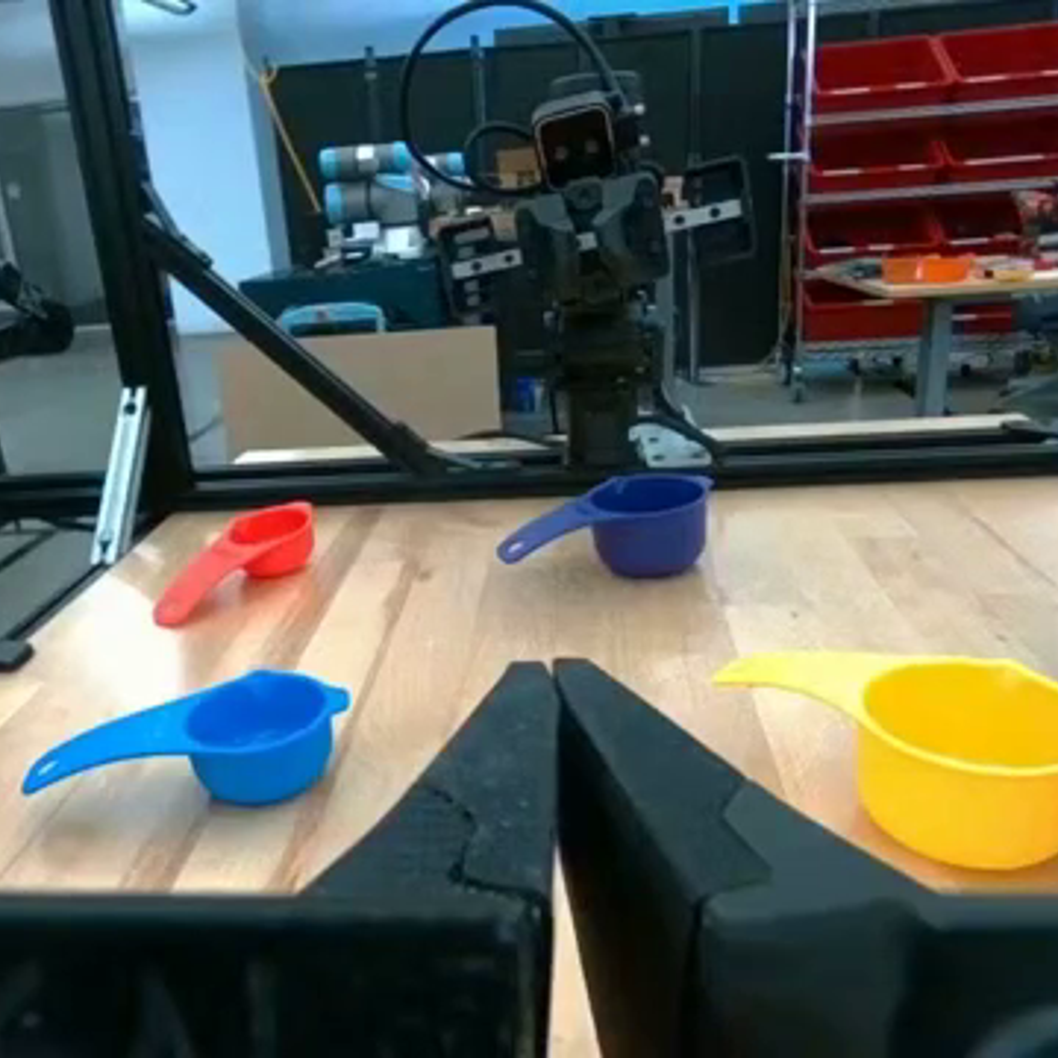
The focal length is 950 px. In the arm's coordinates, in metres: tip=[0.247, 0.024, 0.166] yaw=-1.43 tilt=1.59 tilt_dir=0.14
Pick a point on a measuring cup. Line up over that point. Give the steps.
Measuring cup: pixel (971, 806)
Going straight down, the gripper lands: below the picture
Error right in the picture ≈ 0.150 m
Error up in the picture ≈ 0.172 m
Picture right, in the arm's axes = (cos(yaw), sin(yaw)) = (cos(-1.43), sin(-1.43)) = (0.140, -0.990)
Picture up, in the arm's axes = (-sin(yaw), cos(yaw)) = (0.990, 0.140)
Move = error right × picture right + error up × picture up = 0.150 × (0.140, -0.990) + 0.172 × (0.990, 0.140) = (0.191, -0.124) m
Target = tip + move = (0.247, 0.024) + (0.191, -0.124) = (0.438, -0.100) m
Length of the move = √(0.191² + (-0.124)²) = 0.228 m
Already lined up (within 0.02 m)? 0.228 ≥ 0.02, so no
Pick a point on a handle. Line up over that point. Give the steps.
Handle: pixel (136, 736)
Going straight down, the gripper lands: below the picture
Error right in the picture ≈ -0.159 m
Error up in the picture ≈ 0.254 m
Picture right, in the arm's axes = (cos(yaw), sin(yaw)) = (cos(-1.43), sin(-1.43)) = (0.140, -0.990)
Picture up, in the arm's axes = (-sin(yaw), cos(yaw)) = (0.990, 0.140)
Move = error right × picture right + error up × picture up = -0.159 × (0.140, -0.990) + 0.254 × (0.990, 0.140) = (0.229, 0.193) m
Target = tip + move = (0.247, 0.024) + (0.229, 0.193) = (0.476, 0.217) m
Length of the move = √(0.229² + 0.193²) = 0.299 m
Already lined up (within 0.02 m)? 0.299 ≥ 0.02, so no
